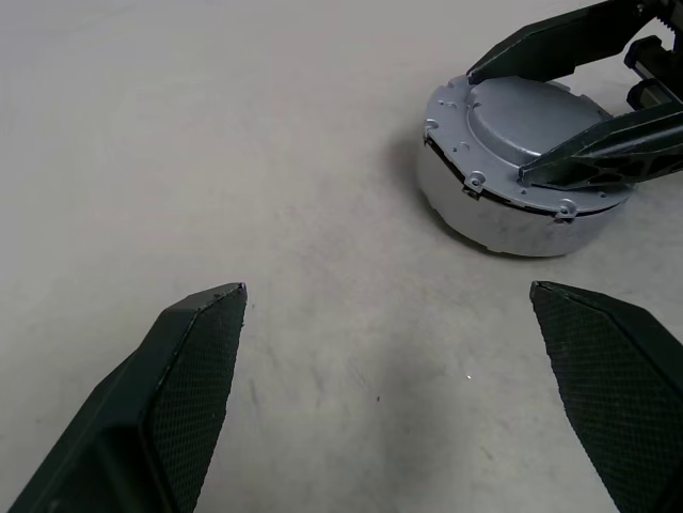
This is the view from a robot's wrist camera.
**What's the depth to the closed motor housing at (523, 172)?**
~0.152 m

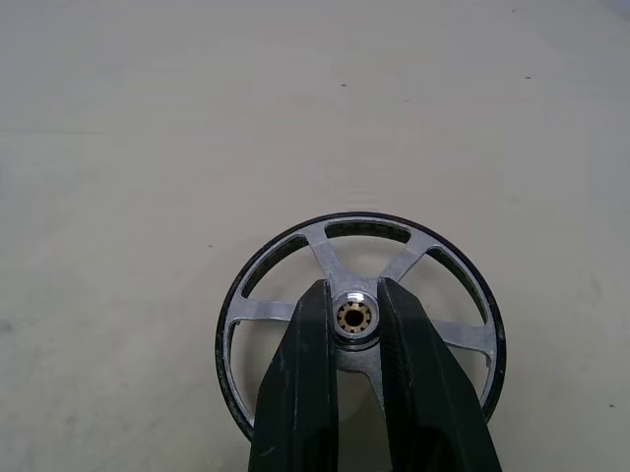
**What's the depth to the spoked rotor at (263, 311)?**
~0.101 m

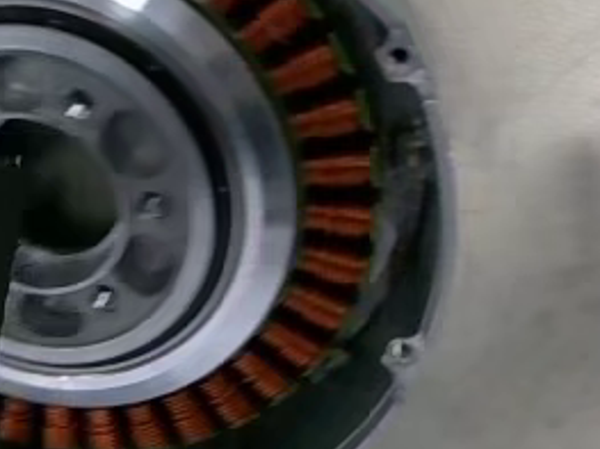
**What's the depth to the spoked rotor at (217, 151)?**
~0.095 m

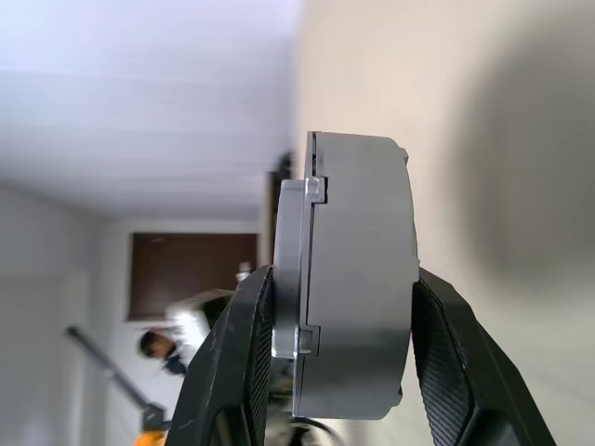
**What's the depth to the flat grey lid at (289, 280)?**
~0.090 m

